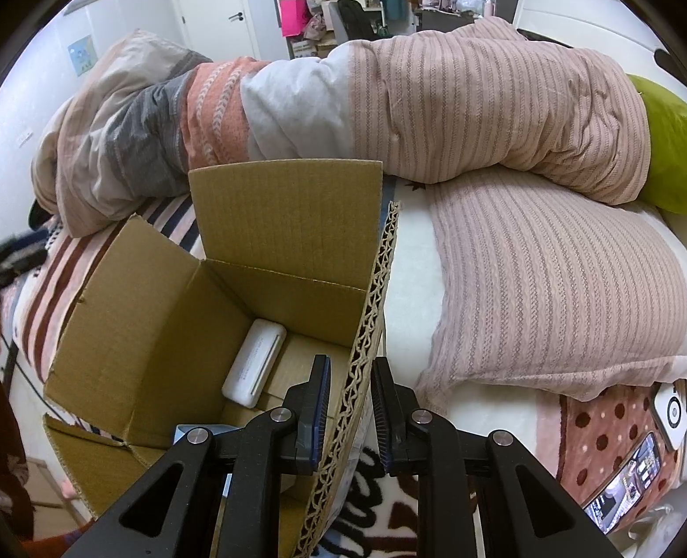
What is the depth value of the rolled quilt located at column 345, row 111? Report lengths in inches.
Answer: Its depth is about 9.7 in.
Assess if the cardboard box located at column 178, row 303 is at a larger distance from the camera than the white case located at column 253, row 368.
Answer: no
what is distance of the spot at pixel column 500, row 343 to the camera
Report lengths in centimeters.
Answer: I'd say 15.9 cm.
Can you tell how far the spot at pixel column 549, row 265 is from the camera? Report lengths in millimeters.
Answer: Roughly 162 mm from the viewpoint.
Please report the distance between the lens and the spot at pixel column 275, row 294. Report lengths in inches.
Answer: Approximately 7.6 in.
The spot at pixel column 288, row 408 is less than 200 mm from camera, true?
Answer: yes
